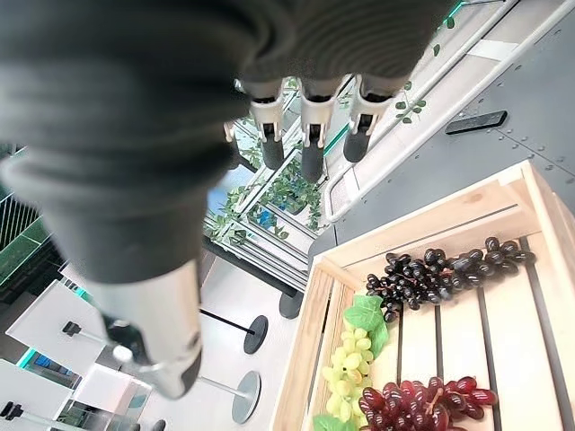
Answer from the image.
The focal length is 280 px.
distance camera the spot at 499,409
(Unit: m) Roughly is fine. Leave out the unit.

0.24

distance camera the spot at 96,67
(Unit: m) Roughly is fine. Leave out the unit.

0.04

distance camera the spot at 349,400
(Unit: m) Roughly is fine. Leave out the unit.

0.33

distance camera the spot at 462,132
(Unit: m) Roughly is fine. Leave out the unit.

0.64

